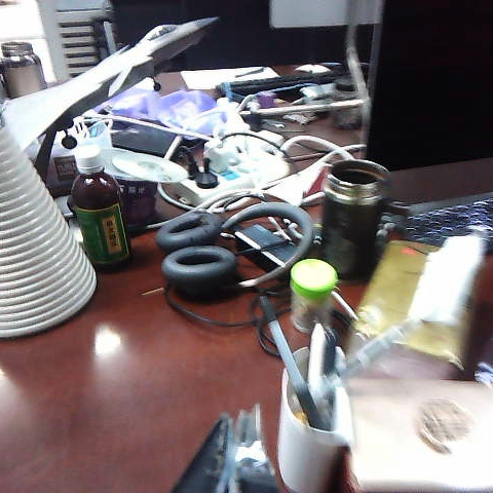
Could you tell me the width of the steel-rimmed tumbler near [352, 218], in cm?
Just about 7.5 cm.
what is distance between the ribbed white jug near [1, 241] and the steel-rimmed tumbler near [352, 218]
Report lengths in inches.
The distance is about 16.0 in.
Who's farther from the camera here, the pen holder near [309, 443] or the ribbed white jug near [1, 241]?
Farther: the ribbed white jug
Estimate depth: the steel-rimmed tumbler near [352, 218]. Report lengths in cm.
Its depth is about 58.5 cm.
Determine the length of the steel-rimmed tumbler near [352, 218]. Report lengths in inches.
close to 6.4 in
